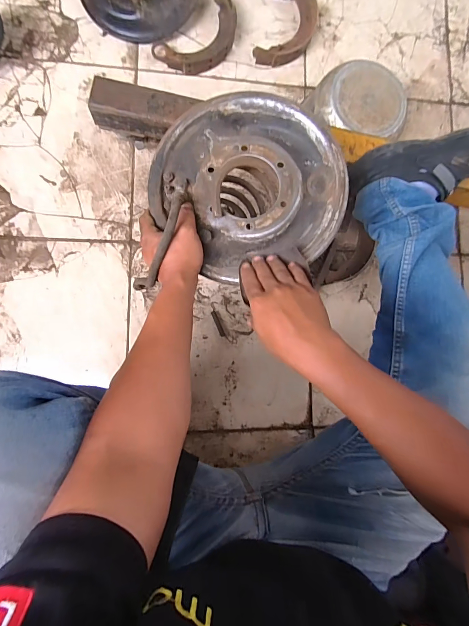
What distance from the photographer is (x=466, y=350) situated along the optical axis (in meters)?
0.480

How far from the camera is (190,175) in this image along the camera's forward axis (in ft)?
1.538

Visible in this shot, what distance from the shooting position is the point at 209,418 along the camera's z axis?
2.436 feet

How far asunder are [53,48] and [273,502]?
0.971 m

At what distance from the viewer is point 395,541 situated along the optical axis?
422mm

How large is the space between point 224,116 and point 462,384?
0.486m

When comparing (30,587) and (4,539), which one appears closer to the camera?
(30,587)

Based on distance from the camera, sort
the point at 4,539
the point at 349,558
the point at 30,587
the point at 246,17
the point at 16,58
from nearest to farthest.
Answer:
the point at 30,587 → the point at 4,539 → the point at 349,558 → the point at 16,58 → the point at 246,17

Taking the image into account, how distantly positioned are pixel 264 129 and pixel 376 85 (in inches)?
15.14

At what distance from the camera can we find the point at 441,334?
49.4cm

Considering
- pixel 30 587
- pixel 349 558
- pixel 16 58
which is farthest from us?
pixel 16 58

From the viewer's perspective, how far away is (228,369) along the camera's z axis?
75.4 centimetres

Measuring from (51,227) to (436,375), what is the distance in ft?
2.460

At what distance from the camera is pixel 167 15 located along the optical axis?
2.339ft

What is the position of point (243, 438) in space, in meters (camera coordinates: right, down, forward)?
(0.018, 0.266, 0.751)

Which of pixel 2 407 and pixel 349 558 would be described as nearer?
pixel 2 407

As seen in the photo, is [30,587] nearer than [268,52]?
Yes

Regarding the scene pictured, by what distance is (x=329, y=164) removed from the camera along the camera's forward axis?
462 millimetres

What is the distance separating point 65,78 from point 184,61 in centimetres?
26.8

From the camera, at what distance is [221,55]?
0.747m

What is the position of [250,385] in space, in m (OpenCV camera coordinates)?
(0.033, 0.156, 0.759)

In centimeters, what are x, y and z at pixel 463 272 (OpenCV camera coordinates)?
(57.2, -10.4, 86.4)

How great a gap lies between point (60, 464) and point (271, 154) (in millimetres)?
437
